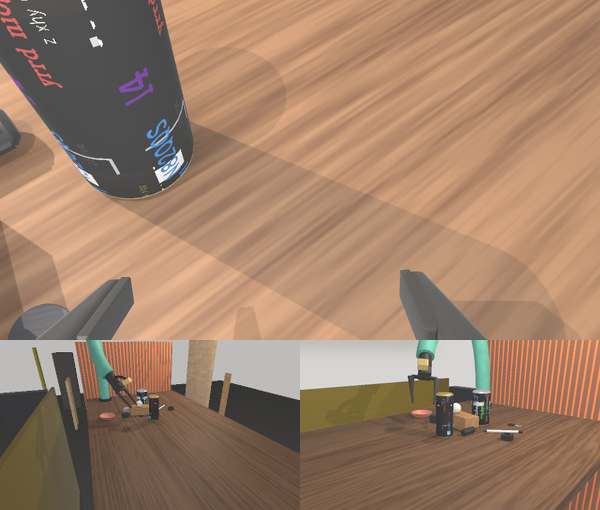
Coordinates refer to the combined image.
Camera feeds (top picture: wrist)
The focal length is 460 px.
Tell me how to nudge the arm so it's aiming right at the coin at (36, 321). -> About 3.8in left and 2.0in down.
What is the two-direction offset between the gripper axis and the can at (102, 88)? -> 2.0in left and 1.7in up, then it's aligned.
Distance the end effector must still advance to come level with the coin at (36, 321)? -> 2.3in.
